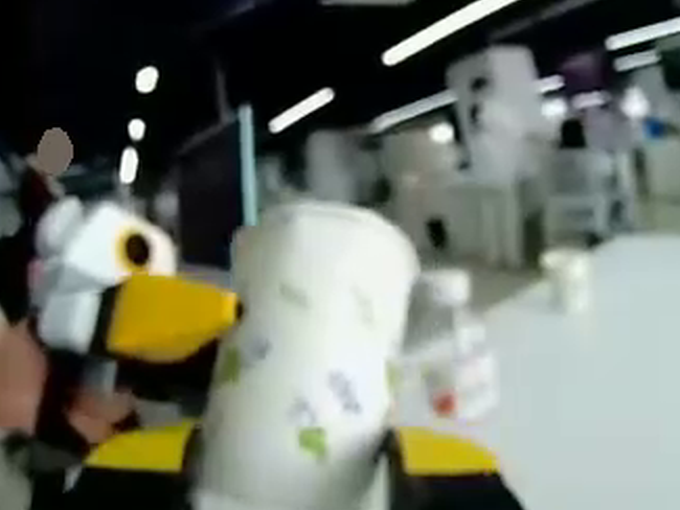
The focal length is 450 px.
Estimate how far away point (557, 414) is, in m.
0.35
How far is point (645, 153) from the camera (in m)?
3.55
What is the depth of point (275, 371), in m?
0.11
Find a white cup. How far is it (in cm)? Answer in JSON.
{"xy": [565, 266], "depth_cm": 56.0}
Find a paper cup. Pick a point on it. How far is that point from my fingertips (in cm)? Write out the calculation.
Where the fingertips would meet: pixel (320, 415), depth ≈ 12.8 cm
Paper cup: pixel (323, 272), depth ≈ 11.8 cm
Ahead = object depth - fingertip depth = 11.8 - 12.8 = -1.0 cm
Right of the fingertips ≈ -0.1 cm
Down from the fingertips ≈ -4.5 cm
Total distance = sqrt(ahead^2 + right^2 + down^2) = sqrt((-1.0)^2 + (-0.1)^2 + (-4.5)^2) = 4.6 cm
